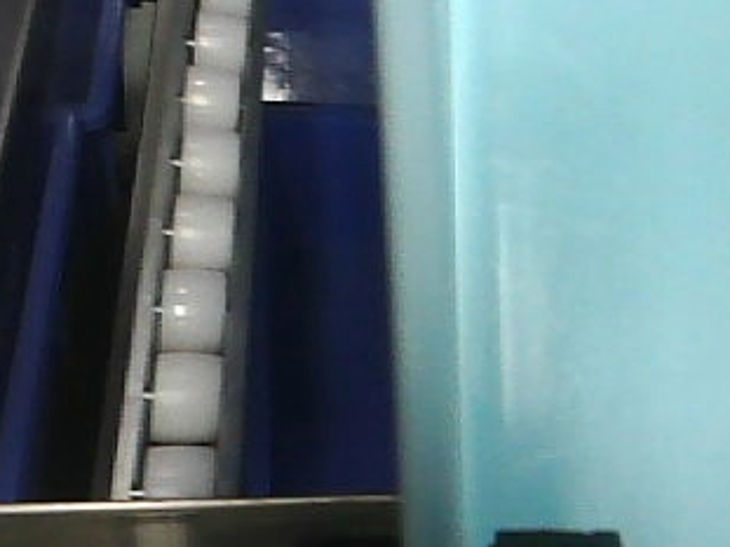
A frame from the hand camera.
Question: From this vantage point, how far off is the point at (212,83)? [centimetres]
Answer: 46.6 centimetres, roughly.

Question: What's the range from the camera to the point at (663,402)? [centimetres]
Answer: I'd say 17.2 centimetres.

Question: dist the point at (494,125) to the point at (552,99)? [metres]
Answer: approx 0.011 metres

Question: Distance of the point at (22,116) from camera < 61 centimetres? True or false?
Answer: True.

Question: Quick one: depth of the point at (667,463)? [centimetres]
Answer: Depth: 16.9 centimetres.

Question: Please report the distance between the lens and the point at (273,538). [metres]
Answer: About 0.333 metres from the camera.

